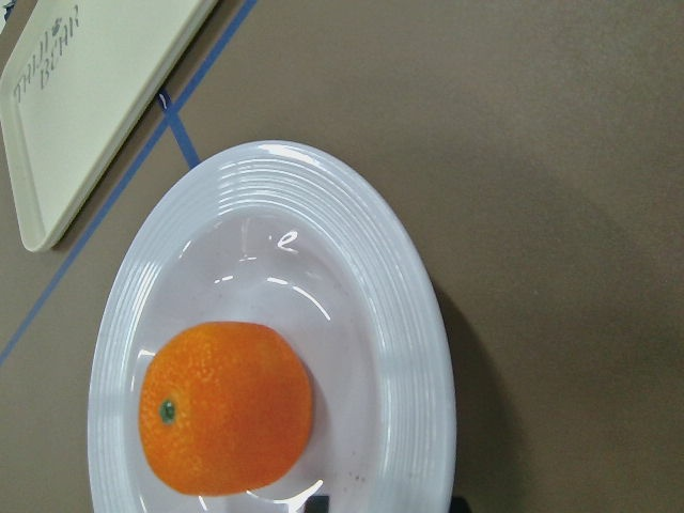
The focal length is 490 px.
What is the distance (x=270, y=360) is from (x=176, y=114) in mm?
211

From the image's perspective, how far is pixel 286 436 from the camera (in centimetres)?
18.9

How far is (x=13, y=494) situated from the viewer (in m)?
0.389

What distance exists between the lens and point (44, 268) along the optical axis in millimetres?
418

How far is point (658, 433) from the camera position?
147 millimetres

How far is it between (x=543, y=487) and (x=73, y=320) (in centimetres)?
34.5

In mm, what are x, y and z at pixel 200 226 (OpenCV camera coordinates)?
(-66, -13, 228)

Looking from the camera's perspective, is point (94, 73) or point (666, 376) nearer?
point (666, 376)

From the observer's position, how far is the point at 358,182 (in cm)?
16.7

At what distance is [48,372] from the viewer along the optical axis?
385 millimetres

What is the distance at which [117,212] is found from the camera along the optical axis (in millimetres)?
360

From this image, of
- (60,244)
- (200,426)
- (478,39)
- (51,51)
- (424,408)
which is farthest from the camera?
(51,51)

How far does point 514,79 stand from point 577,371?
0.111 meters

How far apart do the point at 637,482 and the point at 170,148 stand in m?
0.307

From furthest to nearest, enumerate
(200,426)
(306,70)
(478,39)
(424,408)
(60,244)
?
(60,244) > (306,70) > (478,39) > (200,426) > (424,408)

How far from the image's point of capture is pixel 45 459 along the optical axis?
367mm

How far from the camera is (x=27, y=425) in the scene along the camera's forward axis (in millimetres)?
393

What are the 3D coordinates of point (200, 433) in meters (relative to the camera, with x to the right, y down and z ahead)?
(-0.049, 0.062, 0.171)

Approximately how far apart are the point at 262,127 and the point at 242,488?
0.605 ft

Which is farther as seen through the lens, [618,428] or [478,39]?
[478,39]

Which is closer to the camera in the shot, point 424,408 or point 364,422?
point 424,408

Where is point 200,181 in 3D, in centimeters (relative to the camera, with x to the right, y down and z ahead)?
(-6.5, -3.4, 22.6)

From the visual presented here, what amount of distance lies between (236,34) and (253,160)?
0.468ft
